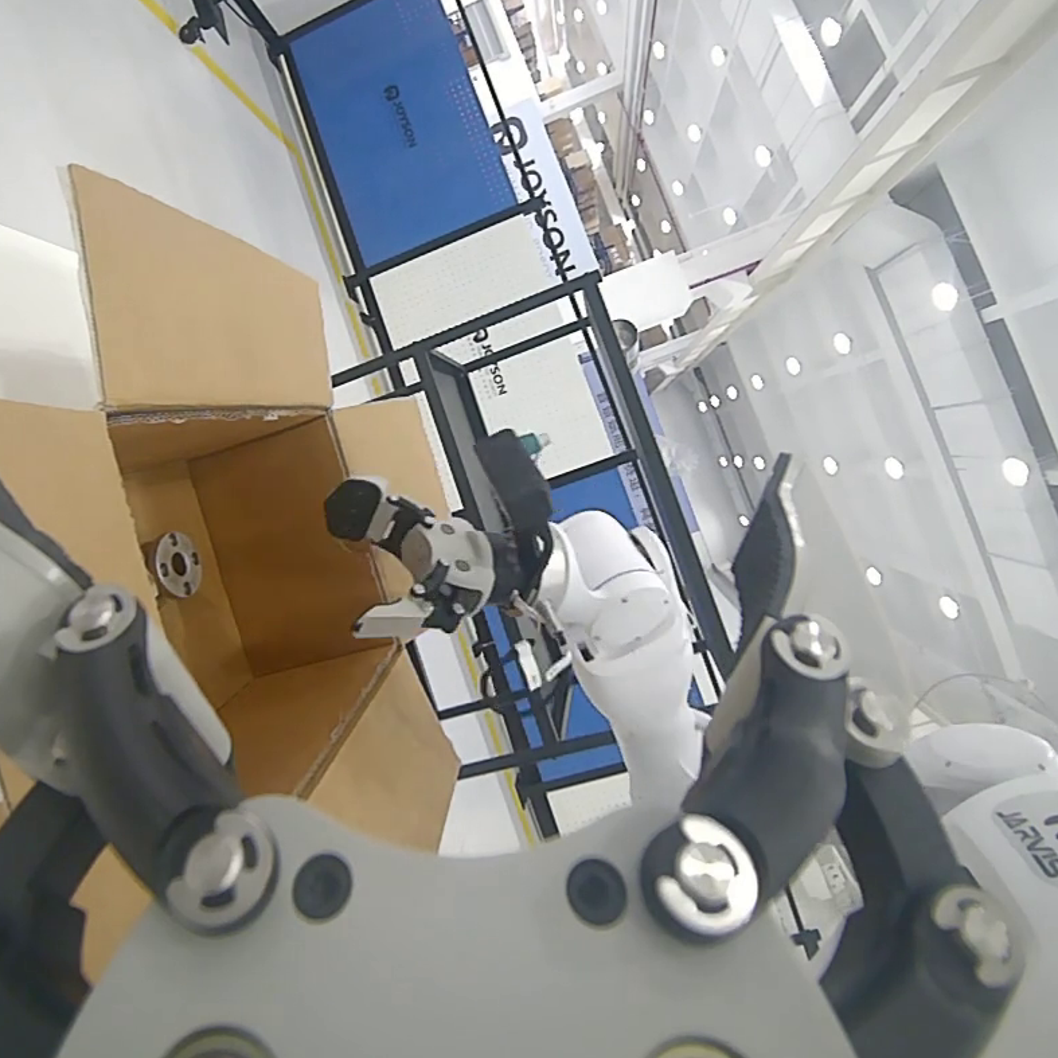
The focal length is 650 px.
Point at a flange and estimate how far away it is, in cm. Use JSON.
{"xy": [182, 561], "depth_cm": 53.3}
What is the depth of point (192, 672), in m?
0.529
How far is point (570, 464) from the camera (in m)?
3.343
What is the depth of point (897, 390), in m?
5.091
